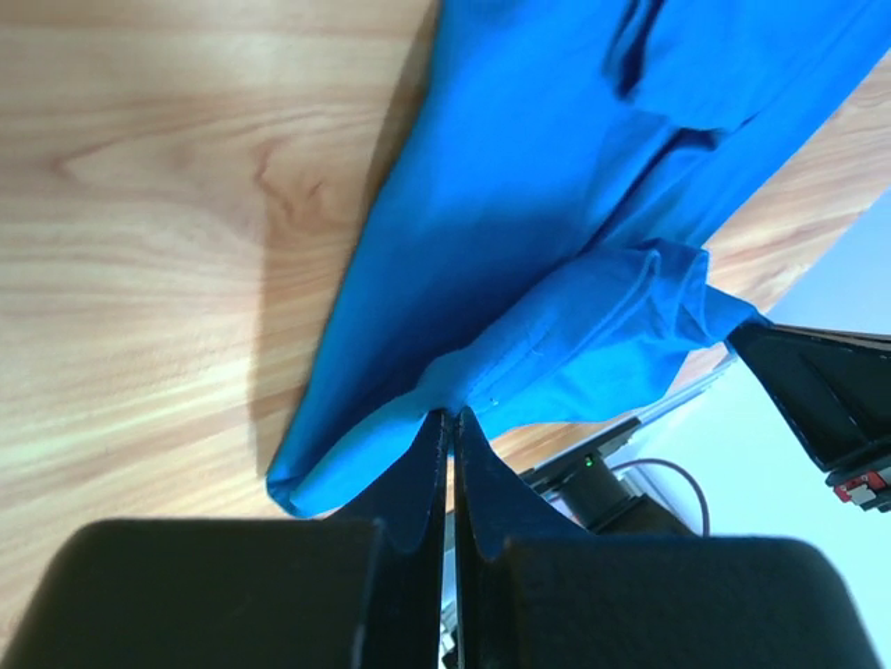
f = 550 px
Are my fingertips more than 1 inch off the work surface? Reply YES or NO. YES
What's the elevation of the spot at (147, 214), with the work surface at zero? Its height is 0.0 inches.
